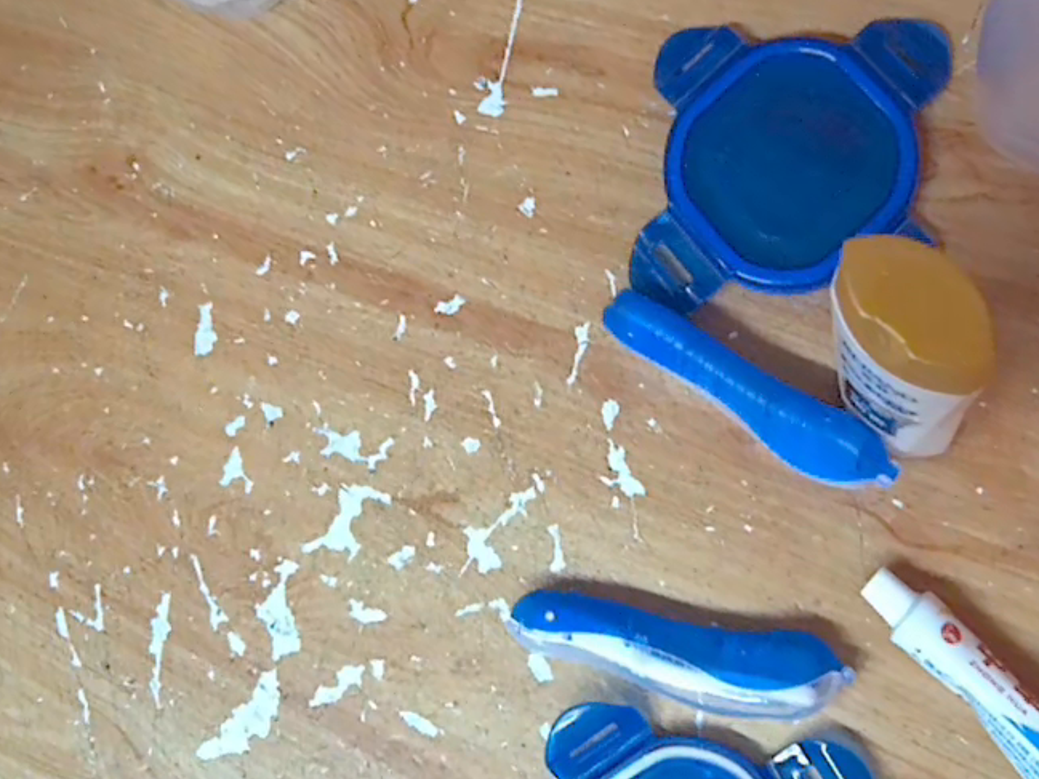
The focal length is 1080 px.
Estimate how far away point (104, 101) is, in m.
0.46
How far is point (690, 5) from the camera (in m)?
0.40
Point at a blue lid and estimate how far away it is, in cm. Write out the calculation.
Pixel: (790, 143)
Edge pixels: (787, 39), (797, 289)
Span in pixels = sqrt((797 - 787)**2 + (289 - 39)**2) = 250 px
Physical span ~ 8.4 cm
Depth = focal length * physical span / span in pixels = 1080 * 8.4 / 250 = 36.3 cm
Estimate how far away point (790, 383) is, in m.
0.36
